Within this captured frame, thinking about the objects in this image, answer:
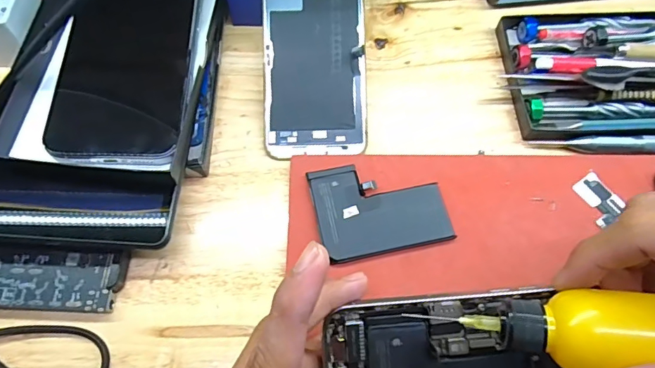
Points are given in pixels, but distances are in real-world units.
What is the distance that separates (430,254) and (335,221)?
58mm

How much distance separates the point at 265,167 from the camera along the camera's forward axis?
294mm

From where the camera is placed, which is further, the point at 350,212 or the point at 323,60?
the point at 323,60

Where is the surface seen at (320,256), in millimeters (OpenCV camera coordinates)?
(-2, 26, 162)

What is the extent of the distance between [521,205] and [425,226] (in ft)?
0.210

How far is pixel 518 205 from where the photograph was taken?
28.1 cm

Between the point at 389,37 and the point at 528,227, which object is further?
the point at 389,37

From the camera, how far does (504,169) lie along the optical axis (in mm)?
286

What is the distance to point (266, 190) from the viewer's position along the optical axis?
0.287 m

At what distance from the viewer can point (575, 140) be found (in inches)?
11.80

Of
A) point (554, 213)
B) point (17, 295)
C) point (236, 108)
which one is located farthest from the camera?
point (236, 108)

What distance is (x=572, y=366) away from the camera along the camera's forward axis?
18.8 cm

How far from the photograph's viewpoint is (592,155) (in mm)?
296

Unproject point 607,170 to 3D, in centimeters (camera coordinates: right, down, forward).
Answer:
(17.8, -0.9, 29.0)

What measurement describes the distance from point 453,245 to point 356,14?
0.162 m

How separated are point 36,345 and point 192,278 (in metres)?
0.088

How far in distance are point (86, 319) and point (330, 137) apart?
0.177 metres

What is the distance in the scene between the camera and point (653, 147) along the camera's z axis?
0.290m

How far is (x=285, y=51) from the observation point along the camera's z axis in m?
0.299

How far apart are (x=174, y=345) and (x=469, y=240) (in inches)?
6.96

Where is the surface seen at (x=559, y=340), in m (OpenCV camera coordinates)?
(0.094, 0.063, 0.187)

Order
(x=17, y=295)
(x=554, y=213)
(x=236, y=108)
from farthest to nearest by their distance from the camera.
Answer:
(x=236, y=108) > (x=554, y=213) > (x=17, y=295)

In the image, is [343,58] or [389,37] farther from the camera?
[389,37]
